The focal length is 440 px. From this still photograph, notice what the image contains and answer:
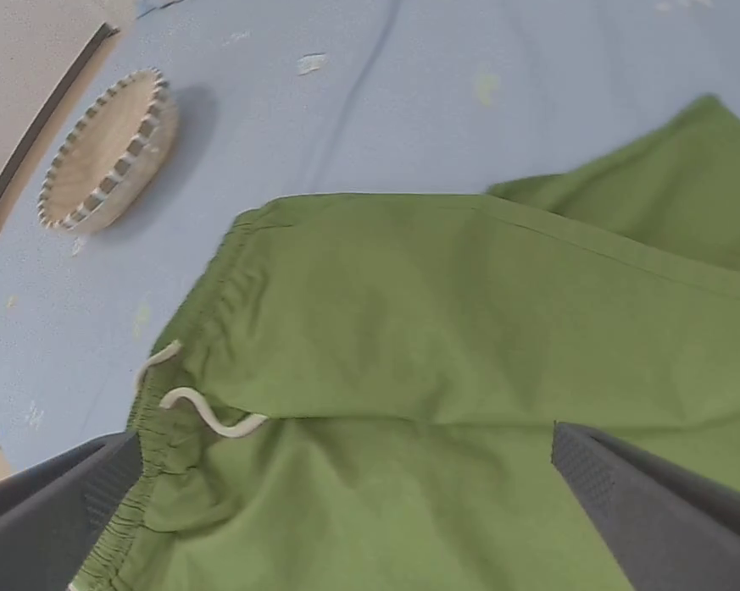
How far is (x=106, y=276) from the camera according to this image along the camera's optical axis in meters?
0.51

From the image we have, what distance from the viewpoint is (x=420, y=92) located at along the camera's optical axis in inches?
15.01

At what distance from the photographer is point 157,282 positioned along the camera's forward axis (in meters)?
0.45

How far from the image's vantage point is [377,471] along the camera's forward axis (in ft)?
0.88

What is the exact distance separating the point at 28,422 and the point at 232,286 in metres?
0.40

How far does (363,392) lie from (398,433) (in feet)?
0.12

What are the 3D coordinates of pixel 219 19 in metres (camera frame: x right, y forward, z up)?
(-0.270, 0.664, 0.495)

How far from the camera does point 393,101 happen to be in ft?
1.29

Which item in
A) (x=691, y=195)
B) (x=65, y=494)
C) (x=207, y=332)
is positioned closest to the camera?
(x=65, y=494)

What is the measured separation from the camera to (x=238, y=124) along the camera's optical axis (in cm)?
49.4

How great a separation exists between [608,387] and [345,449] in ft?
0.53

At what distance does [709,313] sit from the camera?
0.22 metres

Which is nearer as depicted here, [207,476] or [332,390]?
[332,390]

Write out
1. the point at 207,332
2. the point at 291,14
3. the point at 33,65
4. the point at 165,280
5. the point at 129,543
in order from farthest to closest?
the point at 33,65, the point at 291,14, the point at 165,280, the point at 207,332, the point at 129,543

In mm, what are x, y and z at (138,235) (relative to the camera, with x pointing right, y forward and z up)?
(-292, 505, 69)

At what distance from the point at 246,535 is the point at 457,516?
0.14 m

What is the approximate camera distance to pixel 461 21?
391 millimetres

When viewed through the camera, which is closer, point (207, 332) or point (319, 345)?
point (319, 345)

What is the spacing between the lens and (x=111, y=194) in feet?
1.50

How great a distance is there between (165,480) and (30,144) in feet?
11.24

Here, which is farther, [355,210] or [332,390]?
[355,210]

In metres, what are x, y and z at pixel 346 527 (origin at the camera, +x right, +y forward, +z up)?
(-0.013, 0.266, -0.147)

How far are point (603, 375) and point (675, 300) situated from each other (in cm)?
6.0
